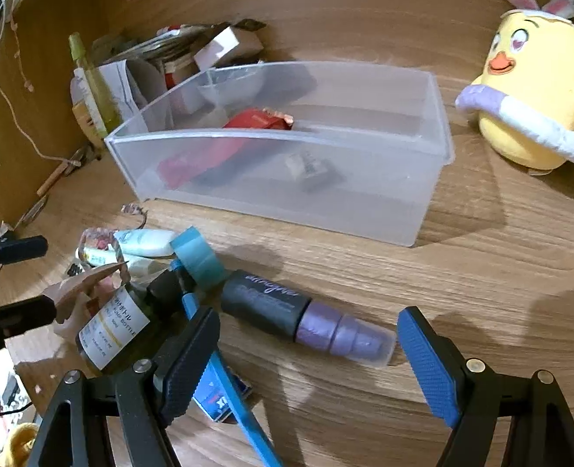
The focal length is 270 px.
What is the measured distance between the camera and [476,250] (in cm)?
15.2

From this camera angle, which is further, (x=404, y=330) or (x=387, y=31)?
(x=387, y=31)

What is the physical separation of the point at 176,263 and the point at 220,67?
304 mm

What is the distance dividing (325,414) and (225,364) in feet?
0.177

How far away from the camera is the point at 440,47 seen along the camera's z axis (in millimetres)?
243

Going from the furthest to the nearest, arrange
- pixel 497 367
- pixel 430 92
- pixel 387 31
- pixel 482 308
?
pixel 387 31 > pixel 430 92 > pixel 482 308 > pixel 497 367

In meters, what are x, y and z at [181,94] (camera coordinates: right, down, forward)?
(-0.118, -0.153, 0.253)

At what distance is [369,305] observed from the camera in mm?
143

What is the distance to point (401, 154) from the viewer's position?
0.113 metres

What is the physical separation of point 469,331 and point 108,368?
0.659 ft

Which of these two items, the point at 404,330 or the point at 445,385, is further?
the point at 404,330

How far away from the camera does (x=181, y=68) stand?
0.307 m

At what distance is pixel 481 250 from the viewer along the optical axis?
151 mm

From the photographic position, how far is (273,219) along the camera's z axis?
199 millimetres

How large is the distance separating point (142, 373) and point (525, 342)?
0.190 meters

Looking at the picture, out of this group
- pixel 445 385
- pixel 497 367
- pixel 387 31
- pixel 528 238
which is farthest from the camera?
pixel 387 31

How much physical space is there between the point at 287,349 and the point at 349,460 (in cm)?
6.8

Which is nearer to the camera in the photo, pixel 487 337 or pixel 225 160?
pixel 487 337

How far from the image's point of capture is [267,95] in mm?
279

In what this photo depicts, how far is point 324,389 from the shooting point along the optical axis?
0.116m

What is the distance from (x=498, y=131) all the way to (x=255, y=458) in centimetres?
30.3

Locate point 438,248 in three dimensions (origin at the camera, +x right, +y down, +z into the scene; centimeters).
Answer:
(10.0, 0.9, 15.9)

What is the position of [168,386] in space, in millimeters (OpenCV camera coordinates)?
(-35, 43, 62)
